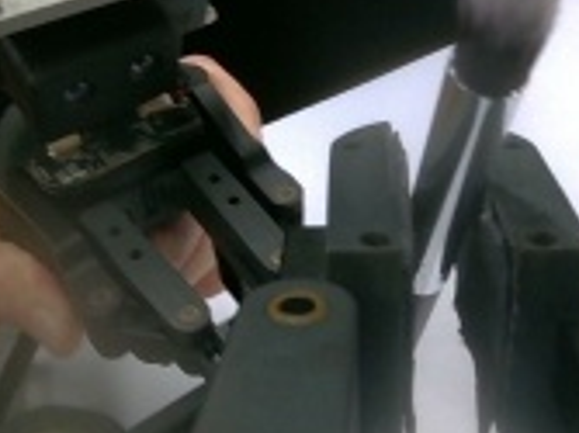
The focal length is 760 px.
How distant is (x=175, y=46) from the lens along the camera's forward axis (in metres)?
0.194

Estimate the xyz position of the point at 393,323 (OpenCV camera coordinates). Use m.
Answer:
(0.011, 0.011, 0.079)

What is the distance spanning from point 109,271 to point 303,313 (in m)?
0.128

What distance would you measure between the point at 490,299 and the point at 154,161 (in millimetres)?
143

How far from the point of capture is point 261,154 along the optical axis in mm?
212

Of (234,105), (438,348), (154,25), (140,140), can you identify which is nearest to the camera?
(154,25)

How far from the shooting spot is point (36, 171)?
8.03 inches

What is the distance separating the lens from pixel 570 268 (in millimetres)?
73

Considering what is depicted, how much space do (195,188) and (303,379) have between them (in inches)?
5.94

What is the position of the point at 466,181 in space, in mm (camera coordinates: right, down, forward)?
(19, -4, 80)

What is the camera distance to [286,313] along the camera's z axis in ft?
0.233

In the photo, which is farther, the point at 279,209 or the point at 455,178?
the point at 279,209

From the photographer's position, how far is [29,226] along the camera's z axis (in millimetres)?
201

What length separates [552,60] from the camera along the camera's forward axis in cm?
46.1

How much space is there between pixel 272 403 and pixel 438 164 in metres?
0.033

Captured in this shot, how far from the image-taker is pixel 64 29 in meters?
0.179

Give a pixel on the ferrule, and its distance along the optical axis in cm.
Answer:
(442, 188), 8.1 cm
